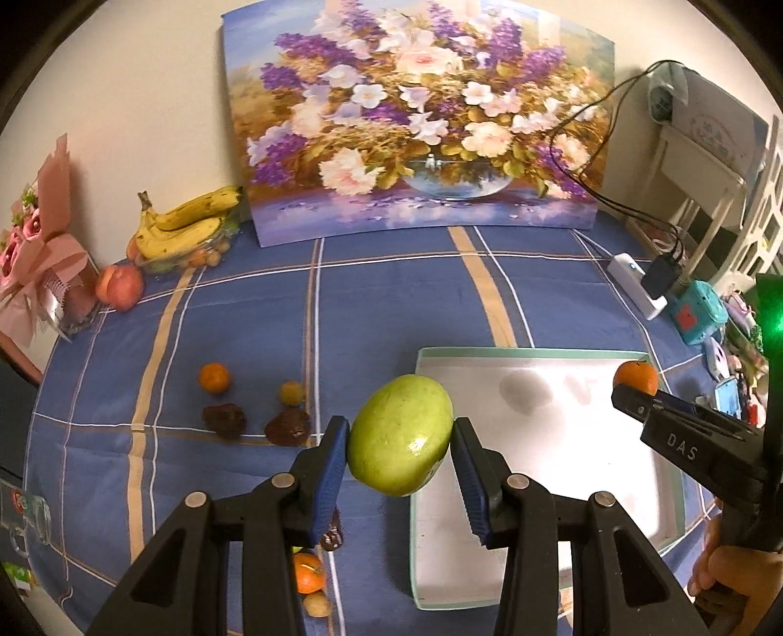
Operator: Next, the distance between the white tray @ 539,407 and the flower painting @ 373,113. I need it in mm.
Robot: 400
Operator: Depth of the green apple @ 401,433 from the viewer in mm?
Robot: 98
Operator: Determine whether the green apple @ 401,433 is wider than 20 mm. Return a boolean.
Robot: True
